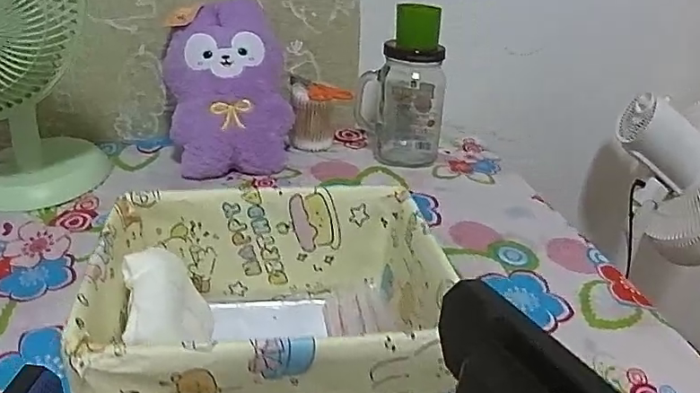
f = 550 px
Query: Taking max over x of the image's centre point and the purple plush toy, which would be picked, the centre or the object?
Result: the centre
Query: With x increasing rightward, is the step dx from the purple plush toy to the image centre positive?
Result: yes
